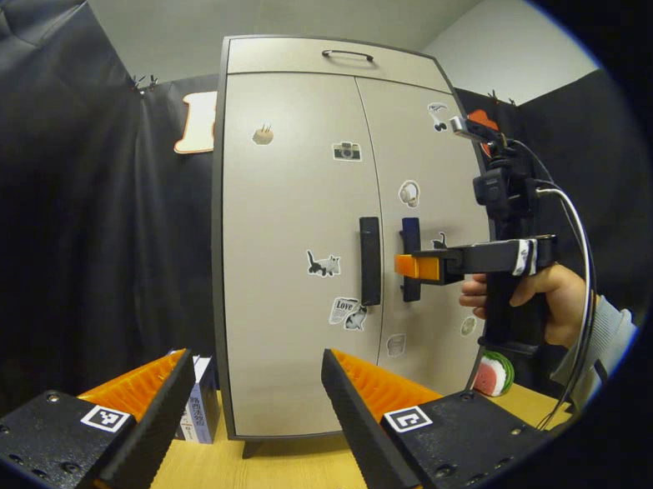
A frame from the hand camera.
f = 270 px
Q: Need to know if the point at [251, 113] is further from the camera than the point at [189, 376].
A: yep
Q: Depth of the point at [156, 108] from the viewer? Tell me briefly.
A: Measured from the camera, the point at [156, 108] is 761mm away.
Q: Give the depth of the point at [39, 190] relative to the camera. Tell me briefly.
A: Along the camera's viewing axis, the point at [39, 190] is 290mm out.
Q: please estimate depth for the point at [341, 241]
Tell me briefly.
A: The point at [341, 241] appears at a camera distance of 414mm.
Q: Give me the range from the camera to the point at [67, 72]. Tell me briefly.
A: Looking through the camera, the point at [67, 72] is about 259mm away.
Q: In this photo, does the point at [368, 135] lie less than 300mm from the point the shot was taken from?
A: nope
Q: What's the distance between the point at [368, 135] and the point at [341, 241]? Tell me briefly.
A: Going straight from the point at [368, 135] to the point at [341, 241] covers 217mm.
